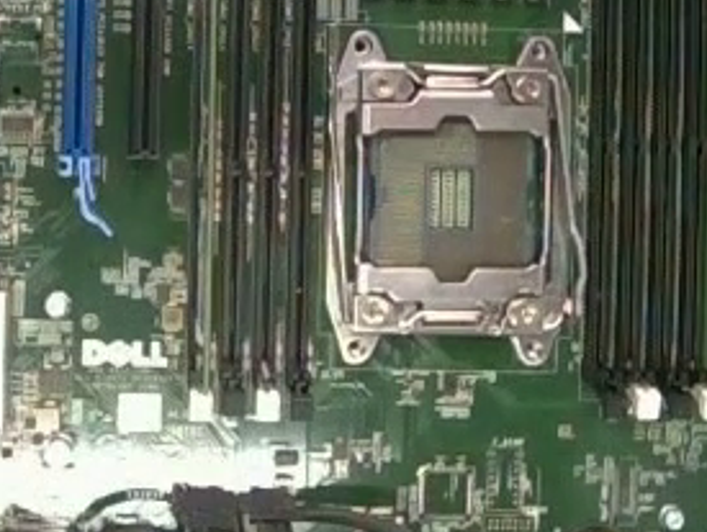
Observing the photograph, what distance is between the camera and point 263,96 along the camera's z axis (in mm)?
314

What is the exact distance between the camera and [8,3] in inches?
11.67

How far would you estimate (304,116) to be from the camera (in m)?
0.317

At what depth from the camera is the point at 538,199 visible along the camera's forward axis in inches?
13.11

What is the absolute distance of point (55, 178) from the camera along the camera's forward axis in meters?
0.305

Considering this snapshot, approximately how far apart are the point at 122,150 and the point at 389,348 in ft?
0.344

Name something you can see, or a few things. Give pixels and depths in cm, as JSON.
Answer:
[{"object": "socket", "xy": [446, 183], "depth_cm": 32.6}]

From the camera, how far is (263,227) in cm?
31.8

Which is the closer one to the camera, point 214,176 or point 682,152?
point 214,176

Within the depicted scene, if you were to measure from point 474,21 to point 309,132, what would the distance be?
6.4cm

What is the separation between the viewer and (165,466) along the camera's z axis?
0.321 metres

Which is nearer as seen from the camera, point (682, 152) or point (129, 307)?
point (129, 307)

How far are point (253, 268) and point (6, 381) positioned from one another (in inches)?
3.29

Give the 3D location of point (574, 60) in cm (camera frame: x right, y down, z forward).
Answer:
(7.0, -6.6, 33.3)

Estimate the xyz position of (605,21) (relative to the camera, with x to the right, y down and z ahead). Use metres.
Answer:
(0.079, -0.078, 0.332)

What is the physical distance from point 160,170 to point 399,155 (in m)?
0.075

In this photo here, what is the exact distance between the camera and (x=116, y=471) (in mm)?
319
